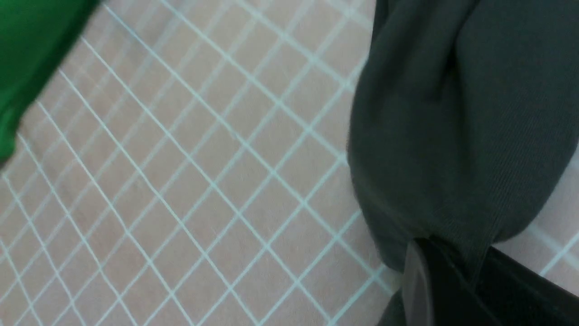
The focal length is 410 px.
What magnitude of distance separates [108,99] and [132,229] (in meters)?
0.152

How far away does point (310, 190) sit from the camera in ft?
1.110

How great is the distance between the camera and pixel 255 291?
340 mm

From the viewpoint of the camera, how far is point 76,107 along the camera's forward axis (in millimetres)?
474

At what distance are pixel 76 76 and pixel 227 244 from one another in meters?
0.291

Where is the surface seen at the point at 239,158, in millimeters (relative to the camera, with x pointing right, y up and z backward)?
(-47, 8, -372)

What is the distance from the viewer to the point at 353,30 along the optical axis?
0.349 m

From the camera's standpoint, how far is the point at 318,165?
34.0 cm

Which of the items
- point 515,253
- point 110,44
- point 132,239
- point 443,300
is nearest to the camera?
point 443,300

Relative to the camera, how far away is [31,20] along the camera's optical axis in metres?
0.449

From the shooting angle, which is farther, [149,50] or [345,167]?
[149,50]

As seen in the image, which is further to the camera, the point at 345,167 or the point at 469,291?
the point at 345,167

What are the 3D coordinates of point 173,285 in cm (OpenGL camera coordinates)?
(-10.6, -10.7, -37.3)

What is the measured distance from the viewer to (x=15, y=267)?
1.514ft

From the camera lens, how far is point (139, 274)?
390 millimetres

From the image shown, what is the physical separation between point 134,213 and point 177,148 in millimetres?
78

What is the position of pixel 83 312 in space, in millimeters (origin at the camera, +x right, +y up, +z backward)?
(-206, -143, -408)

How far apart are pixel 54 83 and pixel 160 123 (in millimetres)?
181

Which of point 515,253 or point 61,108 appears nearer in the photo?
point 515,253

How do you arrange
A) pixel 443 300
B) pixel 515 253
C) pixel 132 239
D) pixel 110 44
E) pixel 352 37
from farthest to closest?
pixel 110 44, pixel 132 239, pixel 352 37, pixel 515 253, pixel 443 300

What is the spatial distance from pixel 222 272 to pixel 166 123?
0.532ft

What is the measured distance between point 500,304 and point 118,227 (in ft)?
1.288

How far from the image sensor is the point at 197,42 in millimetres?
417
